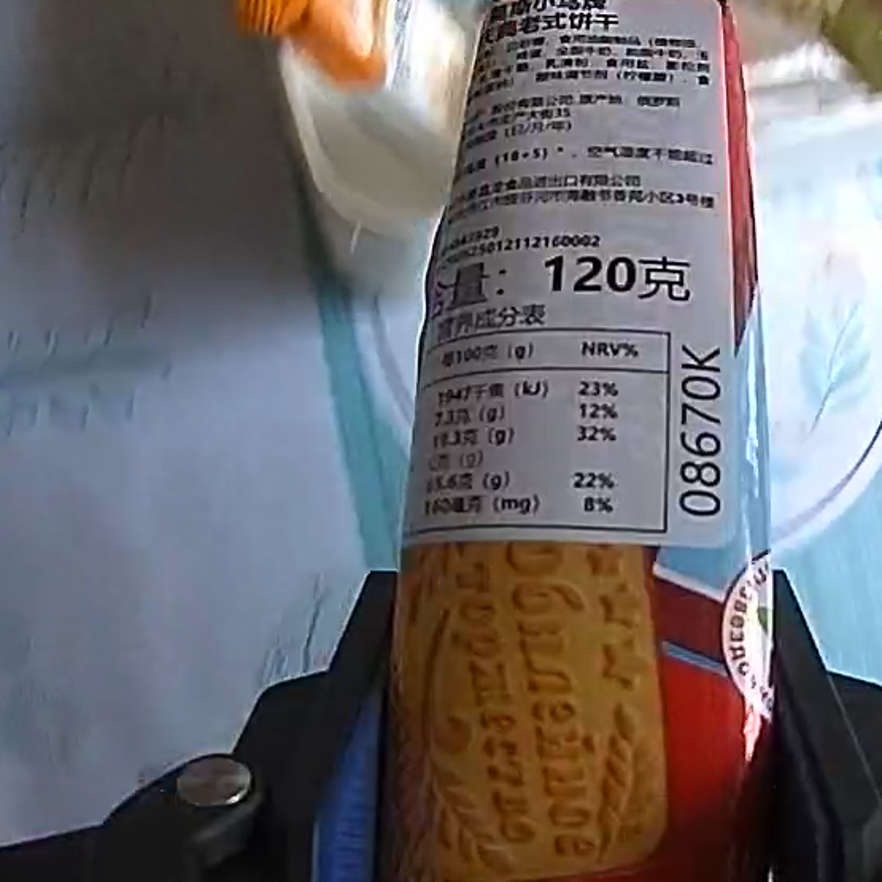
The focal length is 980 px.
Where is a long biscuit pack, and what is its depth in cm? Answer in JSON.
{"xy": [580, 657], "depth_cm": 8.7}
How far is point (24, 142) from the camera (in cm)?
29.3
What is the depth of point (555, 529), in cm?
9.0
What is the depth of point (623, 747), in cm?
8.4
